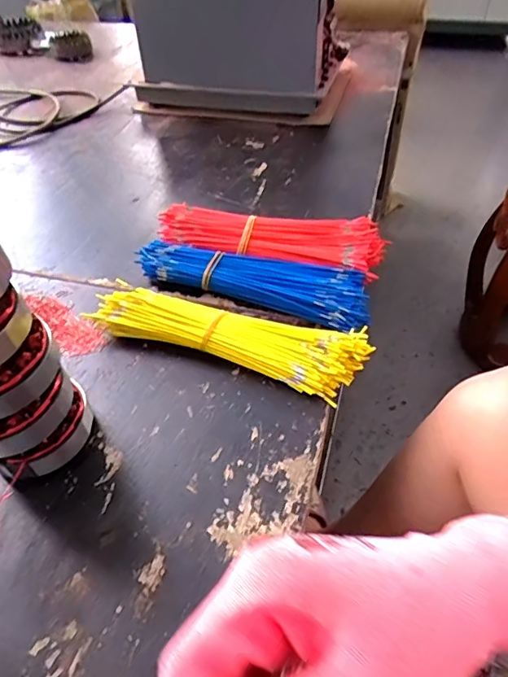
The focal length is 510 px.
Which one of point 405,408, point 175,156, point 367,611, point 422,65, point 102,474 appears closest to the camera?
point 367,611

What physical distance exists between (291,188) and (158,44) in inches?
14.66

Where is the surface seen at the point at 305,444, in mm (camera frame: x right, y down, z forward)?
(42, 87, 419)

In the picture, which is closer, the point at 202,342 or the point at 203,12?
the point at 202,342

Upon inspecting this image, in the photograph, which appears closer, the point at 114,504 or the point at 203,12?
the point at 114,504

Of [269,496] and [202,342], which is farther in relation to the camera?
[202,342]

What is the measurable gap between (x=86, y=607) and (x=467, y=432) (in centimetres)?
32.6

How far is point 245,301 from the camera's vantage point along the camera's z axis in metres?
0.534

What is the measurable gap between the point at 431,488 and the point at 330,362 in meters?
0.147

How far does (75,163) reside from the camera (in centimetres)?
80.1

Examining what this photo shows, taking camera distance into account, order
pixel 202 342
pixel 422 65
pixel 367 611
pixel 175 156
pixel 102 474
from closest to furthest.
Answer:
1. pixel 367 611
2. pixel 102 474
3. pixel 202 342
4. pixel 175 156
5. pixel 422 65

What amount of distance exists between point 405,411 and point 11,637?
35.00 inches

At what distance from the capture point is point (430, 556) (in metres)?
0.183

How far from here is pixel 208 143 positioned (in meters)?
0.797

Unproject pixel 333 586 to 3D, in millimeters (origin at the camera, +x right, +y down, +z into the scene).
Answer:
(25, 79, 162)

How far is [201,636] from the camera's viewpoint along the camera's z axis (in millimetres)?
155

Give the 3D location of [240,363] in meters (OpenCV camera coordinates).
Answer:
(-0.012, 0.023, 0.474)

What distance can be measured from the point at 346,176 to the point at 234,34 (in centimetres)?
29.7

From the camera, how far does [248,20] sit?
2.559ft

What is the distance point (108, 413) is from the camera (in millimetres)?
456

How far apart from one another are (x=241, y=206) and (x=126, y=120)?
342 mm

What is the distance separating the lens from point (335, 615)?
0.158 meters

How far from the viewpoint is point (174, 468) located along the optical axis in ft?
1.356
